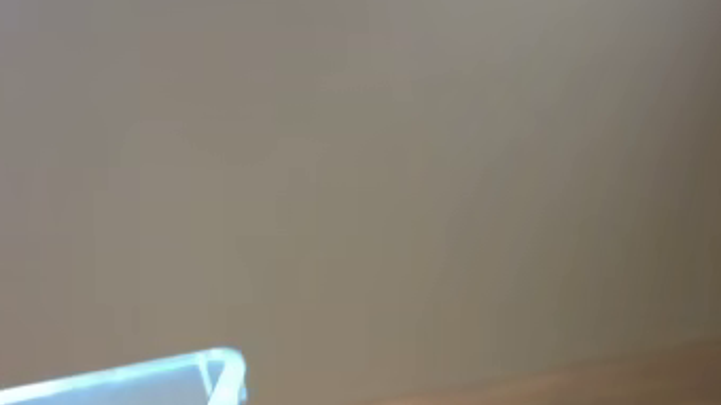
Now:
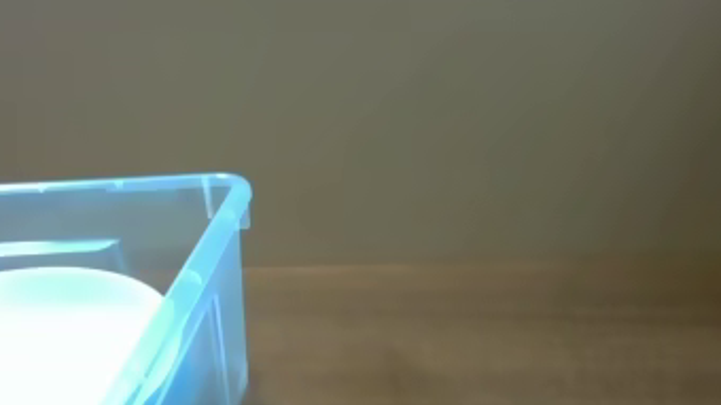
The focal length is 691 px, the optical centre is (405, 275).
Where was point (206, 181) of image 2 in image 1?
[202, 358]
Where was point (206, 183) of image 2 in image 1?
[202, 360]
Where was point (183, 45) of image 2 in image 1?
[169, 229]
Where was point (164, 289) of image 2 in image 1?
out of view
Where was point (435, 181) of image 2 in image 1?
[421, 316]
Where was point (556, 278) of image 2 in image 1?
[552, 392]
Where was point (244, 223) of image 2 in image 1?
[243, 395]
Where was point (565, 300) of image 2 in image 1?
out of view
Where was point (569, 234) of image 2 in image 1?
[558, 346]
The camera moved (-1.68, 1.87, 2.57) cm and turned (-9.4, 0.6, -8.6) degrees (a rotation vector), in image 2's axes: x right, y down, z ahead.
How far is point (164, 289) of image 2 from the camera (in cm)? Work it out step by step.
Same point in image 1: out of view, so can't triangulate
Depth by eye ~ 44.8 cm
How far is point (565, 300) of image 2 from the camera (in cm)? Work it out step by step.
Same point in image 1: out of view, so can't triangulate
Depth by eye ~ 55.9 cm
